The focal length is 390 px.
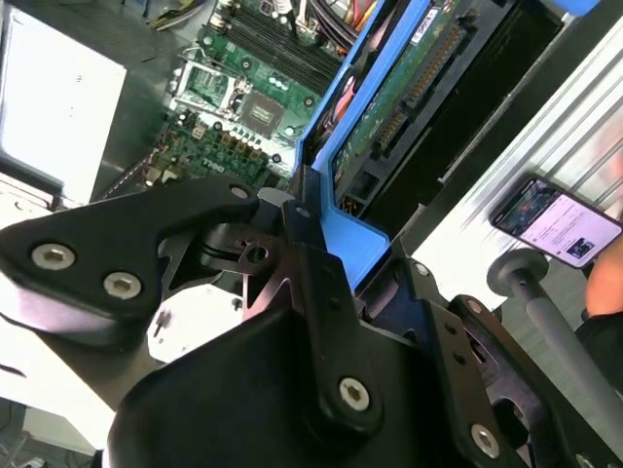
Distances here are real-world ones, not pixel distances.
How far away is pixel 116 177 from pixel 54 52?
0.434 feet

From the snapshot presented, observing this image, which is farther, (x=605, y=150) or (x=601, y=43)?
(x=605, y=150)

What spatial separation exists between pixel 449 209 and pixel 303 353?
255 mm

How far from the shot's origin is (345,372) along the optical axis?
0.067 meters

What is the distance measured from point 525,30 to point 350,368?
99mm

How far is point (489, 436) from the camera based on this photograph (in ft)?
0.228

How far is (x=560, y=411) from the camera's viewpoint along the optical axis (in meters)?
0.088

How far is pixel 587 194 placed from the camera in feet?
1.554

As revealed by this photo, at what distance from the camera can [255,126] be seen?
0.430 meters

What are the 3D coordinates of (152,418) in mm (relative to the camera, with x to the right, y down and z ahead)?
(-22, 26, 53)

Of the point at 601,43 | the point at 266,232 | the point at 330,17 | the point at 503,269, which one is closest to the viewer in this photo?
the point at 266,232

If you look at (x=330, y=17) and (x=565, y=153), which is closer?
(x=330, y=17)

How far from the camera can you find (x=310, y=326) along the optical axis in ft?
0.239

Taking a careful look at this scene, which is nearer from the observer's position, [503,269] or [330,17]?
[330,17]

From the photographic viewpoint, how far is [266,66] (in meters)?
0.397

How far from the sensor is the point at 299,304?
0.263 feet

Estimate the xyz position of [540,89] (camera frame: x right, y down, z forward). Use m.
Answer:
(0.151, -0.093, 0.250)

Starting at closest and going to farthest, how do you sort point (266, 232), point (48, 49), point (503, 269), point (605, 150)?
point (266, 232)
point (48, 49)
point (605, 150)
point (503, 269)

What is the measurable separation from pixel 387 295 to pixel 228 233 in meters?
0.056

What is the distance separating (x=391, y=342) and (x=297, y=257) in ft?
0.097

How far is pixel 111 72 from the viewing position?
0.271m

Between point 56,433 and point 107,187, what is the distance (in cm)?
252.7

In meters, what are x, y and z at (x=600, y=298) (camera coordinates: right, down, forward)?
(0.427, 0.099, 0.561)
